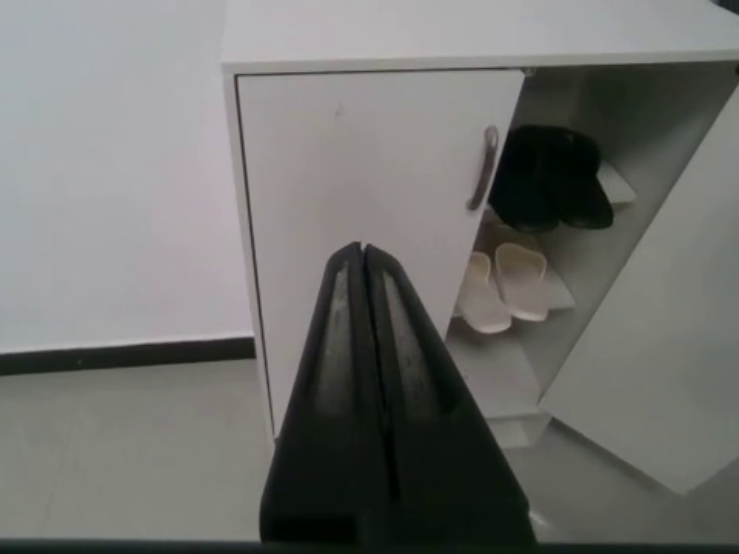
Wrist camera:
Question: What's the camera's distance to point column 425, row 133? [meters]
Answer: 0.460 meters

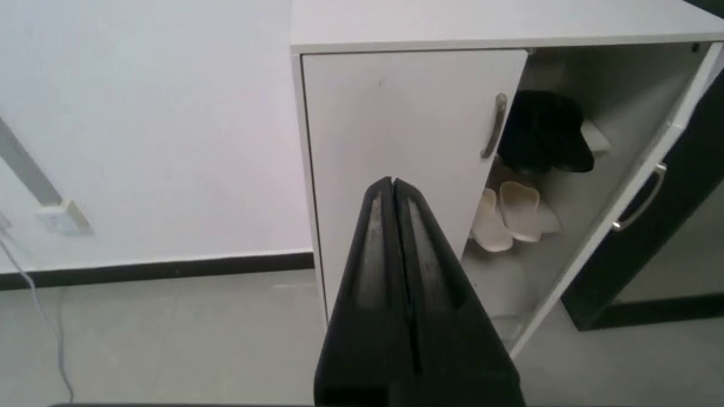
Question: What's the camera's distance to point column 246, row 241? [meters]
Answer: 1.007 meters

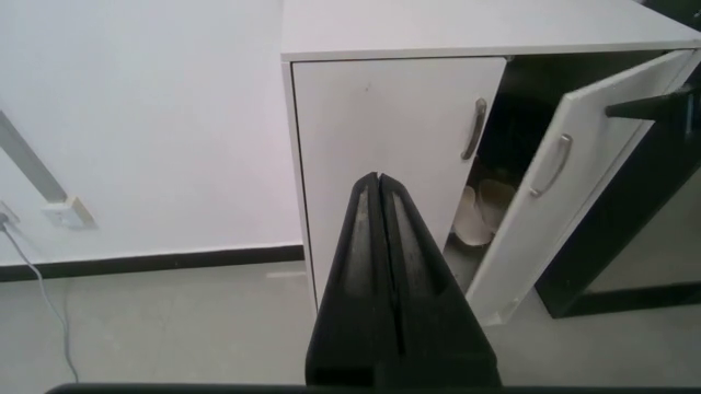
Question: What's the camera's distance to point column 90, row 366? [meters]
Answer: 0.889 meters

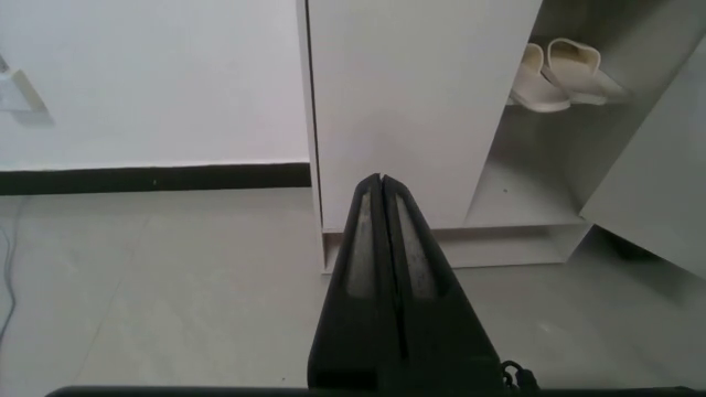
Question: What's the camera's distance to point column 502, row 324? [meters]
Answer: 0.672 meters

